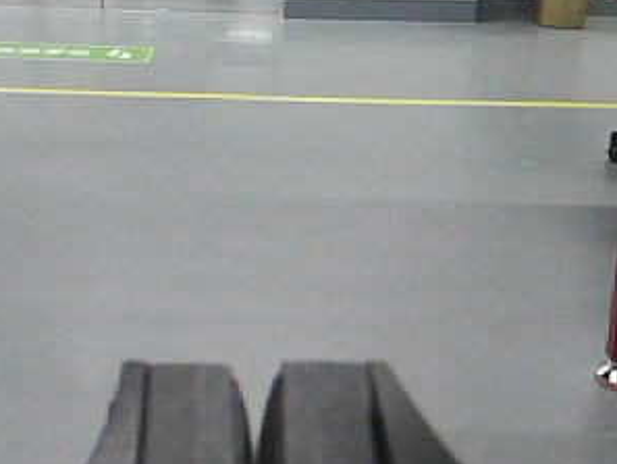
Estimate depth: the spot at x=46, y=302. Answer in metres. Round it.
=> Approximately 2.14 metres.
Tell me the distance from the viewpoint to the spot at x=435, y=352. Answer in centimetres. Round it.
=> The depth is 203 centimetres.
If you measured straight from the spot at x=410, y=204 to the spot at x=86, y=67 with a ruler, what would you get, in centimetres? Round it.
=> They're about 177 centimetres apart.
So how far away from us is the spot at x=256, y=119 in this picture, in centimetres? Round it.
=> Depth: 340 centimetres.
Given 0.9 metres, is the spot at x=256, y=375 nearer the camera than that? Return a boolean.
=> False
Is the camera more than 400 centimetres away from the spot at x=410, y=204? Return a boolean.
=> False
